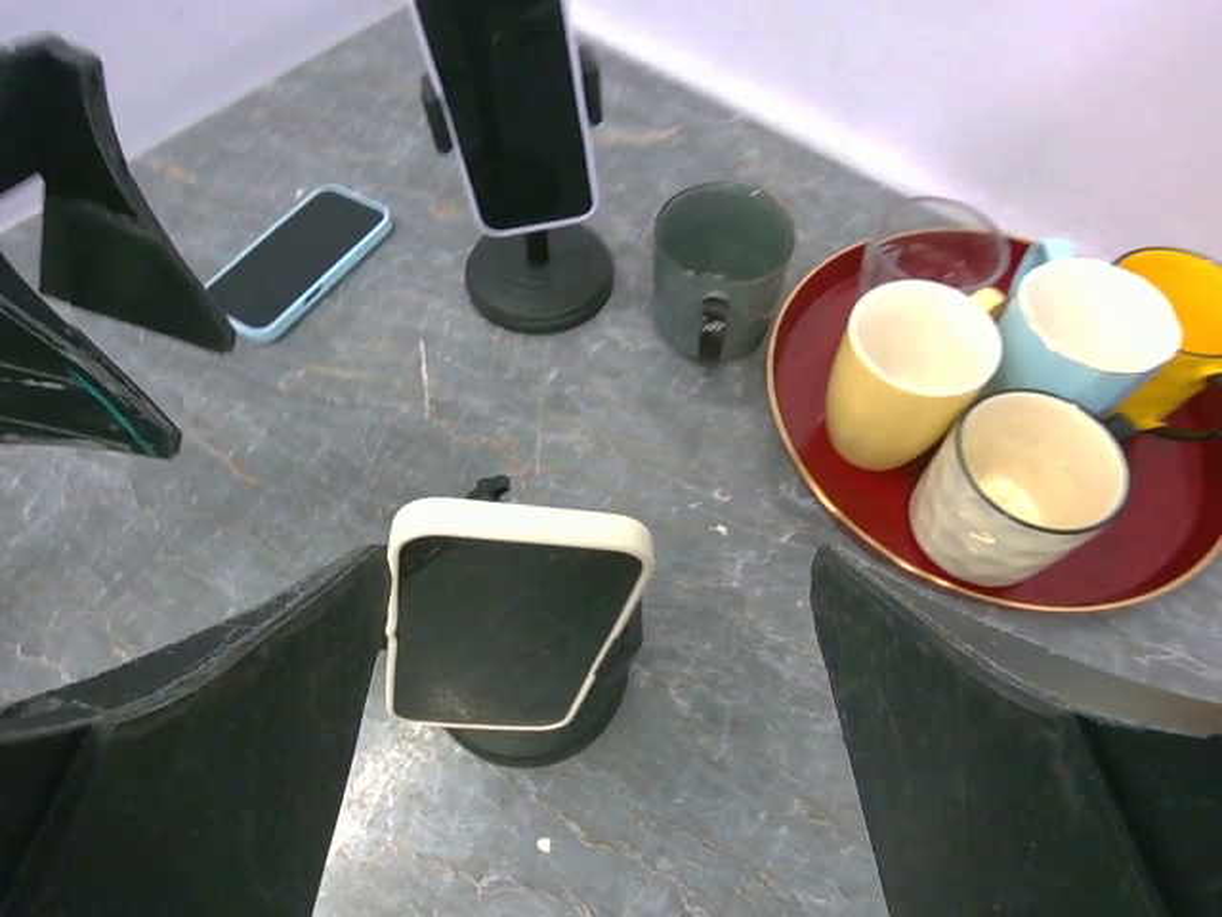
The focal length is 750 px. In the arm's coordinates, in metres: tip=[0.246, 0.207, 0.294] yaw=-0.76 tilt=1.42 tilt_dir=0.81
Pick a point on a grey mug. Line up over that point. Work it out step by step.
Grey mug: at (722, 234)
Spot straight below the gripper: (605, 785)
Offset right in the image ≈ 0.084 m
Offset up in the image ≈ 0.340 m
Image right, in the arm's axes = (cos(yaw), sin(yaw)) = (cos(-0.76), sin(-0.76)) = (0.725, -0.689)
Image up, in the arm's axes = (-sin(yaw), cos(yaw)) = (0.689, 0.725)
Move = offset right * image right + offset up * image up = 0.084 * (0.725, -0.689) + 0.340 * (0.689, 0.725) = (0.295, 0.189) m
New position = tip + move = (0.246, 0.207) + (0.295, 0.189) = (0.541, 0.396) m
Distance to move = sqrt(0.295^2 + 0.189^2) = 0.350 m
Lined up to begin with (within 0.02 m)? 0.350 >= 0.02, so no
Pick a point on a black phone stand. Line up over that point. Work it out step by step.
Black phone stand: at (545, 285)
Spot straight below the gripper: (605, 785)
Offset right in the image ≈ -0.040 m
Offset up in the image ≈ 0.334 m
Image right, in the arm's axes = (cos(yaw), sin(yaw)) = (cos(-0.76), sin(-0.76)) = (0.725, -0.689)
Image up, in the arm's axes = (-sin(yaw), cos(yaw)) = (0.689, 0.725)
Move = offset right * image right + offset up * image up = -0.040 * (0.725, -0.689) + 0.334 * (0.689, 0.725) = (0.201, 0.270) m
New position = tip + move = (0.246, 0.207) + (0.201, 0.270) = (0.447, 0.477) m
Distance to move = sqrt(0.201^2 + 0.270^2) = 0.337 m
Lined up to begin with (within 0.02 m)? 0.337 >= 0.02, so no
